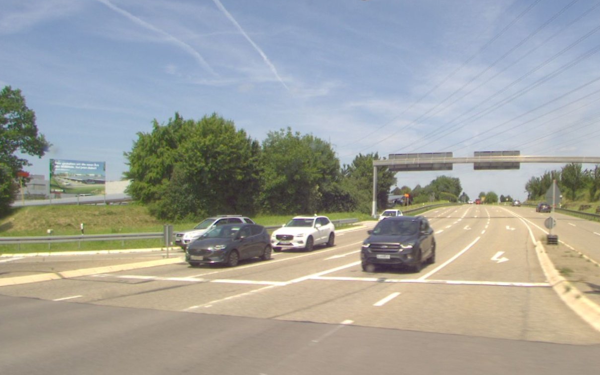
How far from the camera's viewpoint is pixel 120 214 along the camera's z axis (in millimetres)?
39232

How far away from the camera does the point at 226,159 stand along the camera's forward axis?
1656 inches

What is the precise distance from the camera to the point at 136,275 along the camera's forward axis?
14.7 meters

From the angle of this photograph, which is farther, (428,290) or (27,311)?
(428,290)

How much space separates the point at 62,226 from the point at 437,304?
31.9m

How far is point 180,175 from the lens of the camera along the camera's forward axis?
1623 inches

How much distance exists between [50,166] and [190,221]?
1542 cm

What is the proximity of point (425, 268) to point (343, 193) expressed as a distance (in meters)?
41.6

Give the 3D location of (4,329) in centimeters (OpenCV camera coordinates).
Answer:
(-426, 199, 747)

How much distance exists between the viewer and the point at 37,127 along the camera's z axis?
49.7 meters

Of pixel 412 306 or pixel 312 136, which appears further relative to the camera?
pixel 312 136

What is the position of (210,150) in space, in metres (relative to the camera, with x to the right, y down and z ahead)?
(-7.48, -2.99, 42.74)

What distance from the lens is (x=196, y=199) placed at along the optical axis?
1656 inches

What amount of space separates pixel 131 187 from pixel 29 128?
13611 mm

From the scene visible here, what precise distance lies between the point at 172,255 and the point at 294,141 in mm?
29463

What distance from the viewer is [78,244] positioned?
2861 centimetres

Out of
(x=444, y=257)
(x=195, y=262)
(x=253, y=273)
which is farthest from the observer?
(x=444, y=257)

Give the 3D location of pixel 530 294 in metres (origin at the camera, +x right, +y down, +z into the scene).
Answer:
(4.97, 2.20, 9.89)

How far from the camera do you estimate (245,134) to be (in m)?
50.4

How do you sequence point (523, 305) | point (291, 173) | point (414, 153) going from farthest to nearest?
point (414, 153) > point (291, 173) > point (523, 305)

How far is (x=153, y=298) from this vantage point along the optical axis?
10.4 meters

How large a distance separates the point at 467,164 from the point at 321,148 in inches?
672
